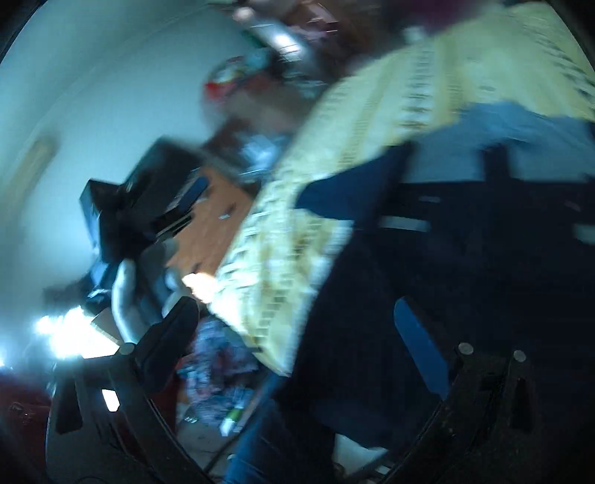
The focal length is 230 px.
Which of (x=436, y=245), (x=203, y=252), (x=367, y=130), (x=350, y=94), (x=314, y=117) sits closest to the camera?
(x=436, y=245)

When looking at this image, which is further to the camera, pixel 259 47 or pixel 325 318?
pixel 259 47

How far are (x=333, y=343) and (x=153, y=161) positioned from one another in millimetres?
1699

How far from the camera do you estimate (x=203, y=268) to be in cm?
135.9

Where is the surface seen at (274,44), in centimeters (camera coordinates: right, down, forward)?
(-18.3, -193.1, 168.6)

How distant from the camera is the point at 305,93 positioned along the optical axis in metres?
1.75

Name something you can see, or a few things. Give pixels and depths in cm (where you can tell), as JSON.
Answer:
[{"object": "bedspread", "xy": [428, 75], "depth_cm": 48.3}, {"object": "cluttered floor", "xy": [219, 365]}]

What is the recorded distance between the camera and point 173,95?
1529mm

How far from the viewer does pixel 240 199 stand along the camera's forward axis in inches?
57.71

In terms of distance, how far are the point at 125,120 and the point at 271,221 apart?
1.72m

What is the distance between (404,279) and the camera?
270 mm

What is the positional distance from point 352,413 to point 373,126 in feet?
2.14

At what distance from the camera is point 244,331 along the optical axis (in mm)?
462

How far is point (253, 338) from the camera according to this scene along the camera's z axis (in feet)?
1.40

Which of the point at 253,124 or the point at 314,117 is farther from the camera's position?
the point at 253,124

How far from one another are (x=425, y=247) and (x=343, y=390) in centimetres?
21.4

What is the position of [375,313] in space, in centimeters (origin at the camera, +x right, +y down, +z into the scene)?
(10.8, 9.9, 27.4)

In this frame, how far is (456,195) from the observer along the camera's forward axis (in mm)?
267
